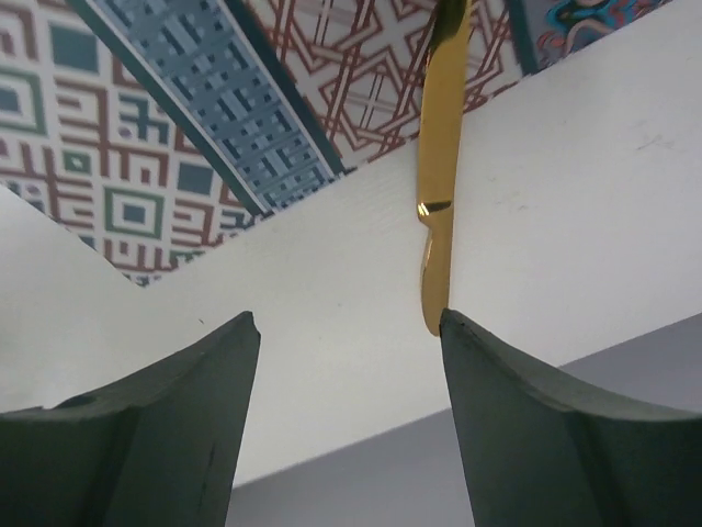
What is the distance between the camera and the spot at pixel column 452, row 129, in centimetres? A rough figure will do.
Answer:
19 cm.
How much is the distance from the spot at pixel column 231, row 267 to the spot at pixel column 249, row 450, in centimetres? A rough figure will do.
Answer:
24 cm.
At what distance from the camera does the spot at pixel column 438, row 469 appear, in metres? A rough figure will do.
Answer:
0.40 m.
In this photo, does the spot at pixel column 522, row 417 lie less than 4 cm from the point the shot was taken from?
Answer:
No.
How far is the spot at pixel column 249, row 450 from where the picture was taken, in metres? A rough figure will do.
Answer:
0.40 m.
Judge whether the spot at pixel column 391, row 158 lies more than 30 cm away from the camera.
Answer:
No.
